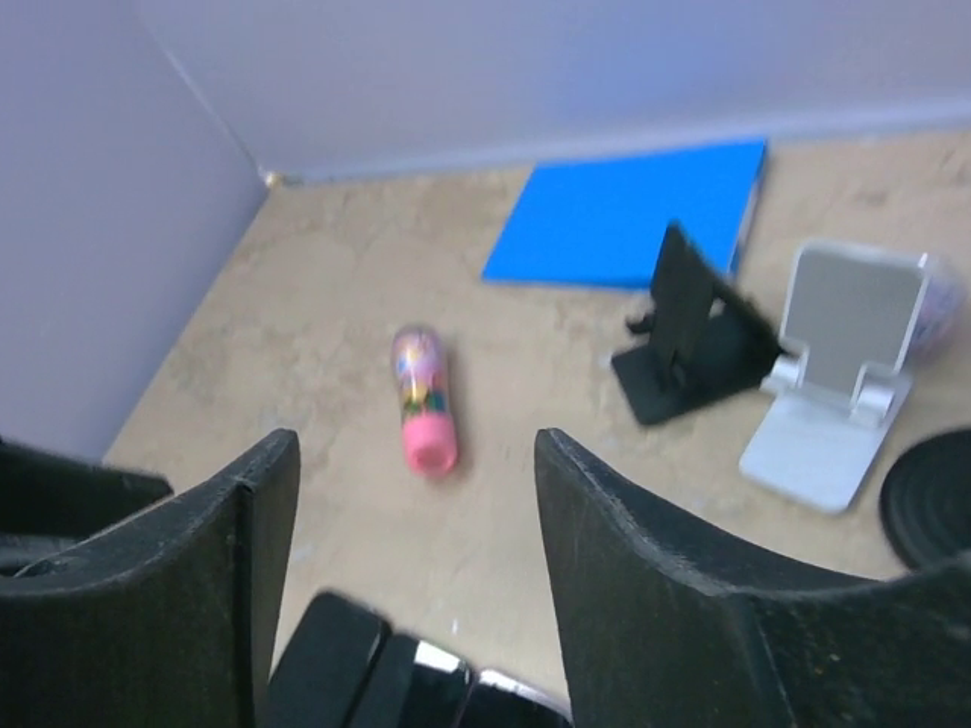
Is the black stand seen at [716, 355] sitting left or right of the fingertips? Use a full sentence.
Relative to the gripper, the black stand seen at [716, 355] is on the right.
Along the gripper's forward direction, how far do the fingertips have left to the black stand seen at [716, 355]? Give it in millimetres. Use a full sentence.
Along where the gripper points, the separation between its tips and the black stand seen at [716, 355] is 226 mm.
